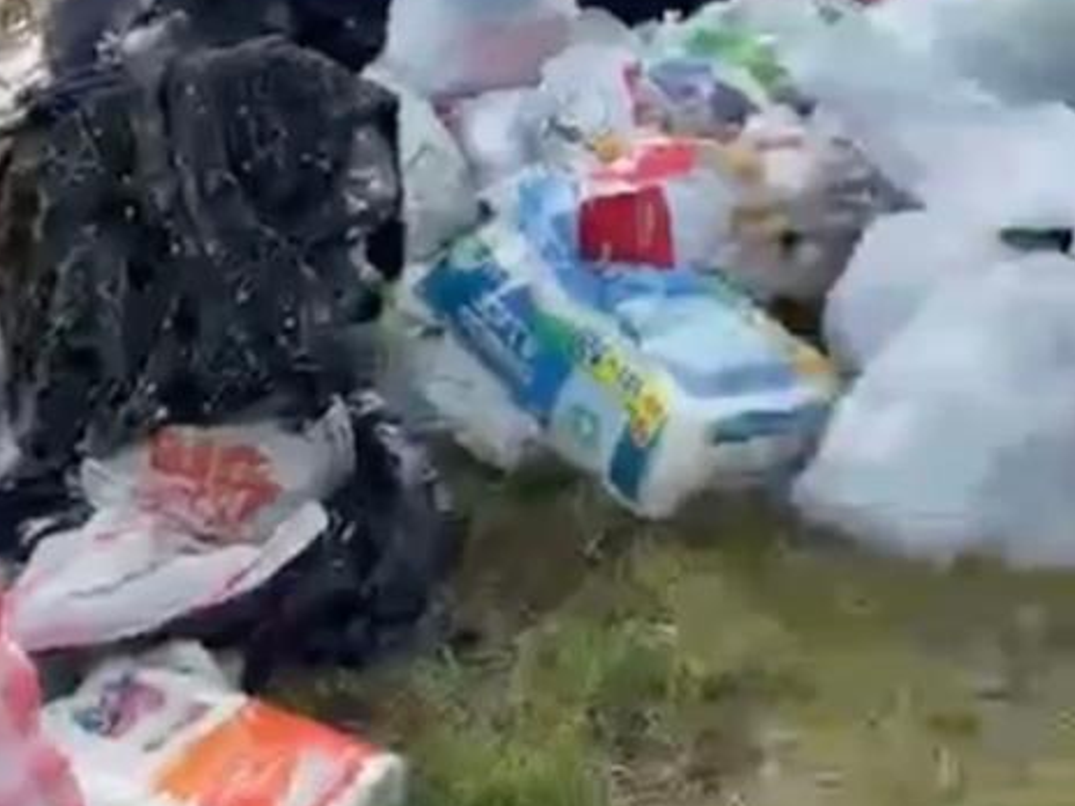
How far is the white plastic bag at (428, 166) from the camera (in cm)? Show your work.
Edges: (379, 68), (420, 263)
Real size ≈ 32.5 cm
Size in pixels = √((420 − 379)² + (263 − 68)²) = 199 px
Focal length ≈ 2730 px
Depth = focal length × real size / size in pixels = 2730 × 32.5 / 199 = 445.9 cm
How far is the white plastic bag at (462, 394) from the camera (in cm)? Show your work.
Edges: (382, 316), (544, 462)
Real size ≈ 32.4 cm
Size in pixels = √((544 − 382)² + (462 − 316)²) = 218 px
Depth = focal length × real size / size in pixels = 2730 × 32.4 / 218 = 405.7 cm
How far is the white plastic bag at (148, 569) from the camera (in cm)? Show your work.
Edges: (6, 607), (328, 516)
Real size ≈ 40.5 cm
Size in pixels = √((328 − 6)² + (607 − 516)²) = 335 px
Depth = focal length × real size / size in pixels = 2730 × 40.5 / 335 = 330.0 cm
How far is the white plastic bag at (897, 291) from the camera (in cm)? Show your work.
Edges: (835, 362), (991, 232)
Real size ≈ 29.8 cm
Size in pixels = √((991 − 835)² + (362 − 232)²) = 203 px
Depth = focal length × real size / size in pixels = 2730 × 29.8 / 203 = 400.8 cm
